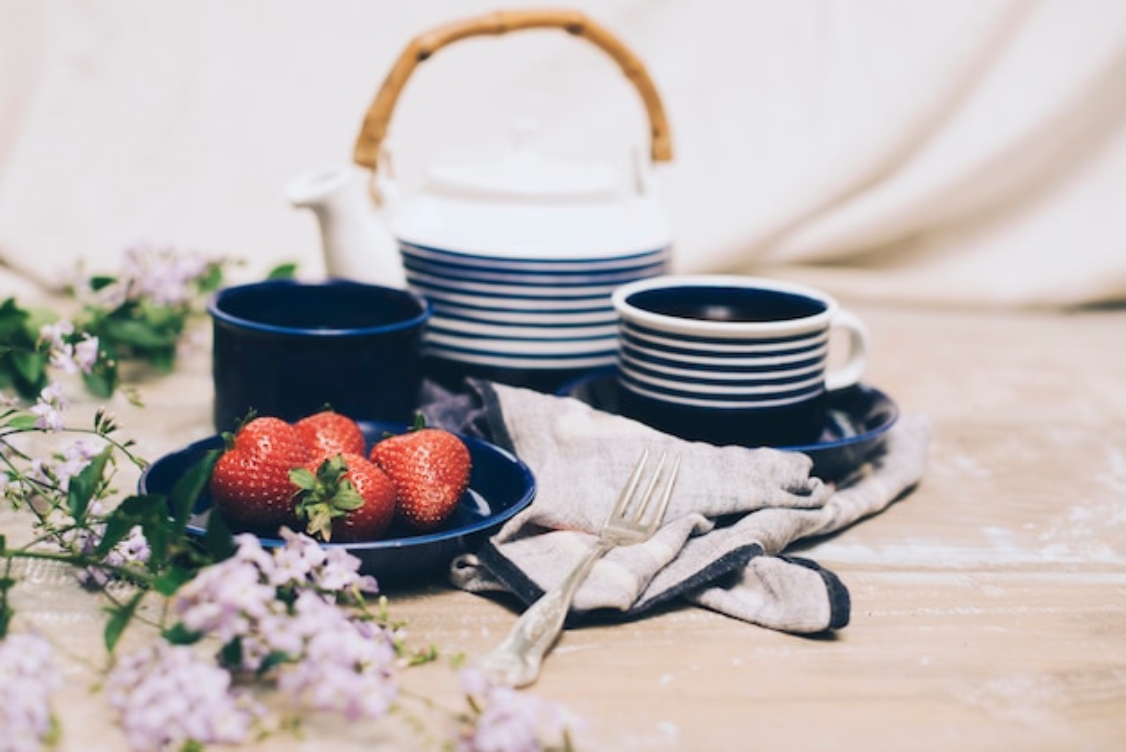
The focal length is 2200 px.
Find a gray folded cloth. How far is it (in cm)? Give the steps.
Location: (697, 526)
Endpoints: (430, 421), (912, 486)
Apparent span = sqrt((912 - 430)**2 + (486 - 421)**2) = 486 px
True span ~ 20.2 cm
Depth = focal length * true span / apparent span = 2200 * 20.2 / 486 = 91.4 cm
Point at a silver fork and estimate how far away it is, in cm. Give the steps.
Location: (560, 598)
Endpoints: (495, 680), (679, 457)
Apparent span = sqrt((679 - 495)**2 + (680 - 457)**2) = 289 px
True span ~ 10.7 cm
Depth = focal length * true span / apparent span = 2200 * 10.7 / 289 = 81.5 cm
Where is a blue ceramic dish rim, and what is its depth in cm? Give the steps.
Location: (400, 540)
Endpoints: (137, 486), (529, 501)
Apparent span = sqrt((529 - 137)**2 + (501 - 486)**2) = 392 px
True span ~ 16.1 cm
Depth = focal length * true span / apparent span = 2200 * 16.1 / 392 = 90.4 cm
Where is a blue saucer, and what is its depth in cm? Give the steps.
Location: (398, 544)
Endpoints: (139, 490), (527, 504)
Apparent span = sqrt((527 - 139)**2 + (504 - 490)**2) = 388 px
True span ~ 15.8 cm
Depth = focal length * true span / apparent span = 2200 * 15.8 / 388 = 89.6 cm
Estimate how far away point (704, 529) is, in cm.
90.6
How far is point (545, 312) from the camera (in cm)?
106.4
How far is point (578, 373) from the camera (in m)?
1.081
